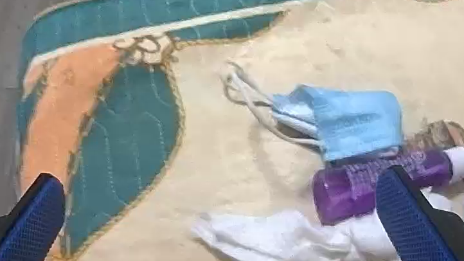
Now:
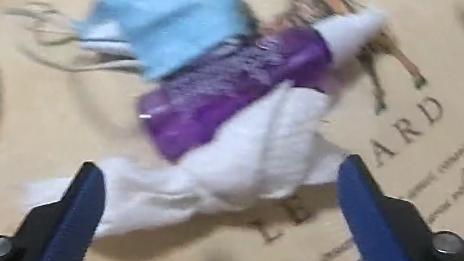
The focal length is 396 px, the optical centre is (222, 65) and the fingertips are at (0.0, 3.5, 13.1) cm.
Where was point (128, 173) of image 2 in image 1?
[307, 225]
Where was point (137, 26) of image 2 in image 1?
[328, 116]
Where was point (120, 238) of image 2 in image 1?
out of view
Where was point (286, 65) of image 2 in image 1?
[425, 175]
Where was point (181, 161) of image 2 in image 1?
[338, 224]
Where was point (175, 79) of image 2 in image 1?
[347, 164]
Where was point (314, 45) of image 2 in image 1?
[444, 165]
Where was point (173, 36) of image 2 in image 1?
[352, 132]
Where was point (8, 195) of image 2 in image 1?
[170, 215]
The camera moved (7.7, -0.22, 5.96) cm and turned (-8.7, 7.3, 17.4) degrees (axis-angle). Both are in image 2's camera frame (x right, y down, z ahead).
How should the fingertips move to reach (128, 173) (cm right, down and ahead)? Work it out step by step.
Match in image 1: (307, 225)
Lens distortion: too large to triangulate
Depth by eye ~ 15.7 cm
Right of the camera ~ -3.9 cm
Down from the camera ~ 4.5 cm
From the fingertips = (right, down, depth) - fingertips = (-3.9, 4.5, 15.7) - (0.0, 3.5, 13.1) = (-3.9, 1.0, 2.6) cm
Would the fingertips close on that exact spot? no
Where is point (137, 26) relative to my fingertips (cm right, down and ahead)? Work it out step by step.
Match in image 1: (328, 116)
Lens distortion: small
With the camera's turn undone = (328, 116) rotated by (8.7, -7.3, -17.4) degrees = (277, 30)
Parallax in x = 277 - 137 = 140 px
Pixels from centre = 277 - 222 = 55 px
Depth = (focal length * move right - pixels from centre * move ahead) / parallax = (396 * 7.7 - 55 * 5.96) / 140 = (3049.2 - 327.8) / 140 = 2721.4 / 140 = 19.4 cm
Right of the camera = (x - centre x) * depth / focal length = (137 - 222) * 19.4 / 396 = -4.2 cm
Down from the camera = (y - centre y) * depth / focal length = (26 - 65) * 19.4 / 396 = -1.9 cm
From the fingertips = (right, down, depth) - fingertips = (-4.2, -1.9, 19.4) - (0.0, 3.5, 13.1) = (-4.2, -5.4, 6.3) cm
Would the fingertips close on that exact spot? no
